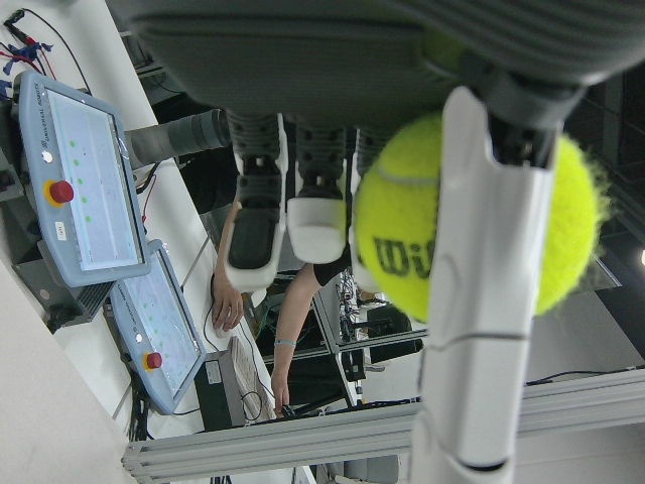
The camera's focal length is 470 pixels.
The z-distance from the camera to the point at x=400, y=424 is 60.0 cm.
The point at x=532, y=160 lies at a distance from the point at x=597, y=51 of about 1.9 cm.
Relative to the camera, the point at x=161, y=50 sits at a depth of 9.3 cm.
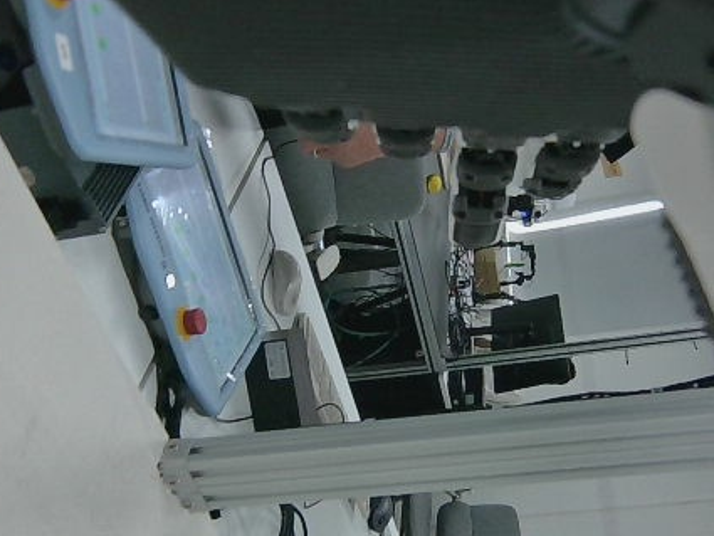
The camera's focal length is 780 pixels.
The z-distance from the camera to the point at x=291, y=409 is 107.2 cm.
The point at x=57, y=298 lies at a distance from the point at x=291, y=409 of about 54.3 cm.
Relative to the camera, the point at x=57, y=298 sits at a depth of 57.2 cm.
